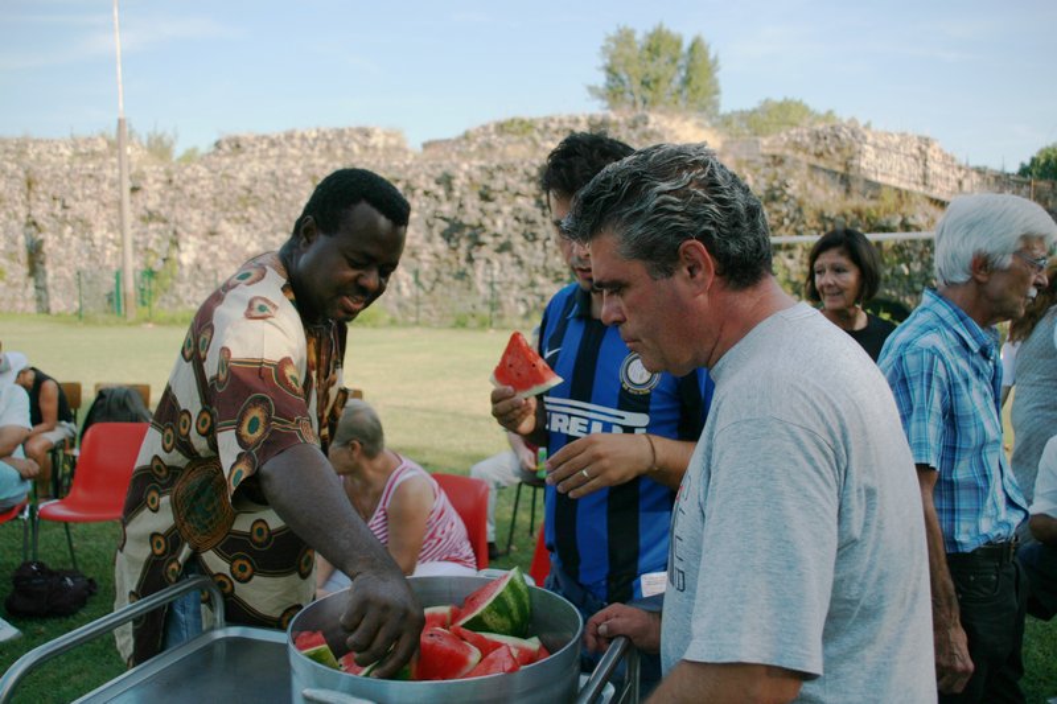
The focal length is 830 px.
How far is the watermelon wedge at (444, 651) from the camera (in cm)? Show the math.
Edge pixels: (417, 655), (481, 655)
Real size ≈ 12.1 cm
Size in the image = 481 - 417 = 64 px
Depth = focal length * real size / size in the image = 830 * 12.1 / 64 = 156.9 cm
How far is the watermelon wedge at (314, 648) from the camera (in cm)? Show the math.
Edge pixels: (294, 637), (340, 669)
Real size ≈ 10.7 cm
Size in the image = sqrt((340 - 294)^2 + (669 - 637)^2) = 56 px
Depth = focal length * real size / size in the image = 830 * 10.7 / 56 = 158.6 cm
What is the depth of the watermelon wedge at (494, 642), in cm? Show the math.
Edge pixels: (451, 631), (541, 644)
Real size ≈ 17.9 cm
Size in the image = sqrt((541 - 451)^2 + (644 - 631)^2) = 91 px
Depth = focal length * real size / size in the image = 830 * 17.9 / 91 = 163.3 cm
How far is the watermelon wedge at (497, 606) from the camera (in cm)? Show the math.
Edge pixels: (454, 622), (530, 622)
Real size ≈ 15.9 cm
Size in the image = 530 - 454 = 76 px
Depth = focal length * real size / size in the image = 830 * 15.9 / 76 = 173.6 cm
